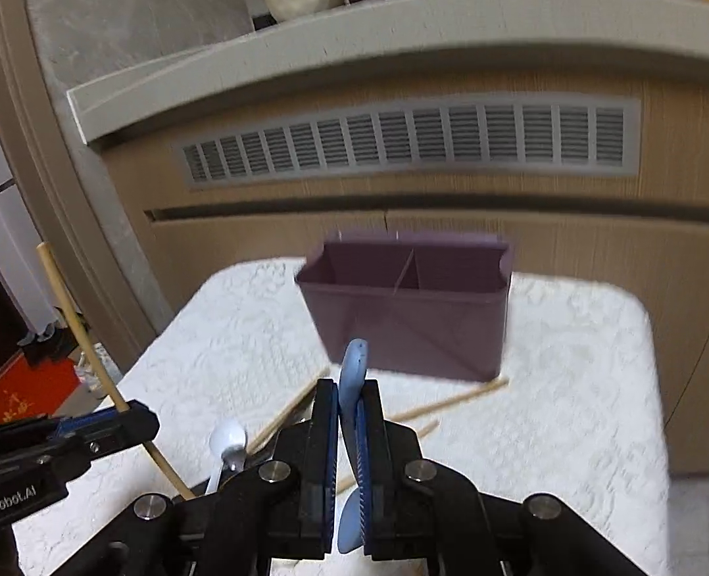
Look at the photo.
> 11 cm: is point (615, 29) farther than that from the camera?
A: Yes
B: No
A: Yes
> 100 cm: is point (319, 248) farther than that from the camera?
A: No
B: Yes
A: No
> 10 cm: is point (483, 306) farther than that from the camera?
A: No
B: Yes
B: Yes
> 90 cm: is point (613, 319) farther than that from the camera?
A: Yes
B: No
B: No
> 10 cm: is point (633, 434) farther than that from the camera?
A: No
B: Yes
B: Yes
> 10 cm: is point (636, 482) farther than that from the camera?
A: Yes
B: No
A: Yes
